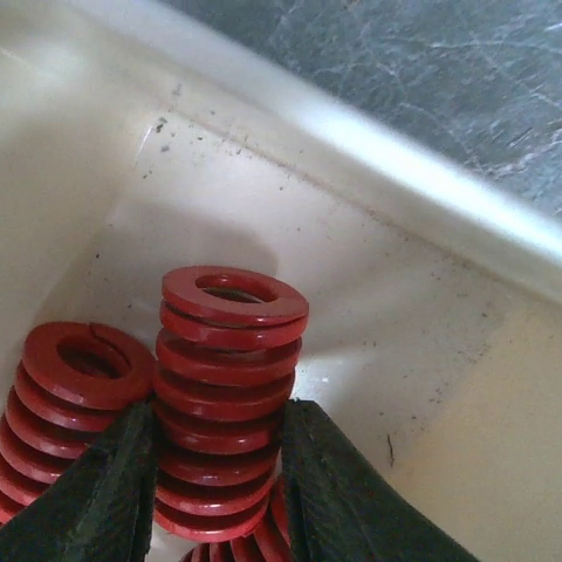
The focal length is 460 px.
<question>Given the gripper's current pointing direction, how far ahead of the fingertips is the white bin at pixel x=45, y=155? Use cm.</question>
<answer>3.8 cm</answer>
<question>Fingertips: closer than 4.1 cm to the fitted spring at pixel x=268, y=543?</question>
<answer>yes</answer>
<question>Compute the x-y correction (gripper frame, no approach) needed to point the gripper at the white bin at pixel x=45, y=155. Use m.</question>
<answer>0.043 m left; 0.053 m up</answer>
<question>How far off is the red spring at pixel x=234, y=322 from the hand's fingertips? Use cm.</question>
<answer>2.9 cm</answer>
